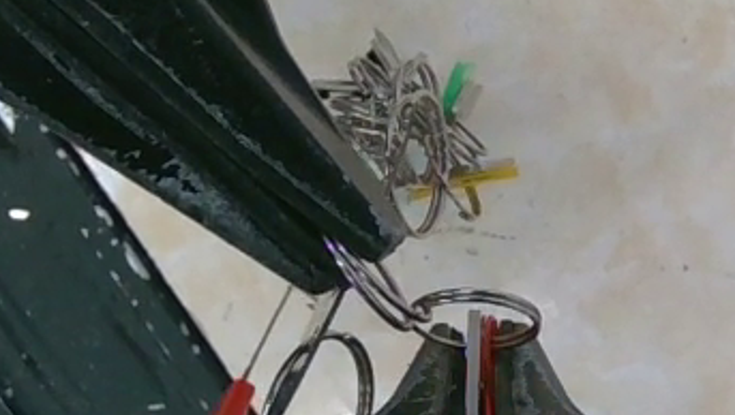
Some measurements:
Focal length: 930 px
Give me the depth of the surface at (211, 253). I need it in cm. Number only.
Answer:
32.9
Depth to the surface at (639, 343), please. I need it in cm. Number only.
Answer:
32.9
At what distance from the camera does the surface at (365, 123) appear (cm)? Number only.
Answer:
32.2
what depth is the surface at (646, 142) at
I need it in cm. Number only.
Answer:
32.0
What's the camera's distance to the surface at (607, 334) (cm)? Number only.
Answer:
32.9
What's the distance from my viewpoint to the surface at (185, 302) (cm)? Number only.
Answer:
32.9
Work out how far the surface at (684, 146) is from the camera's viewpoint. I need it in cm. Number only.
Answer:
32.0
